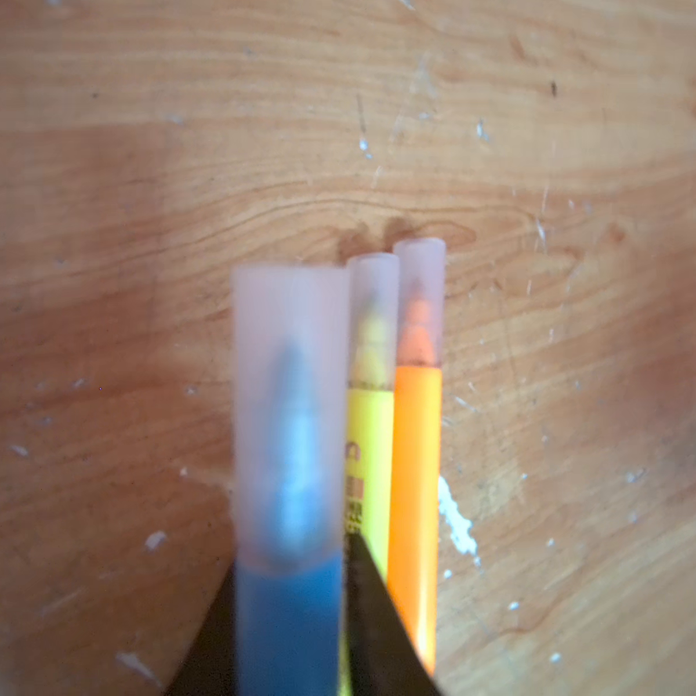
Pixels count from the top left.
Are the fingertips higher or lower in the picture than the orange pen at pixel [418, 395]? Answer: lower
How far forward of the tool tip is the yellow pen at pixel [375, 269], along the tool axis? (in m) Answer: 0.044 meters
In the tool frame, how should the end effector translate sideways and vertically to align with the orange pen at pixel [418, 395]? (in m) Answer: 0.036 meters to the right, then 0.024 meters up
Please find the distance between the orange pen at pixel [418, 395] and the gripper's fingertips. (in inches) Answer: 2.1 inches
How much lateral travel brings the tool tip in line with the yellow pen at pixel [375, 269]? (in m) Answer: 0.024 meters to the right
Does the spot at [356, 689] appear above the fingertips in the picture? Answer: no
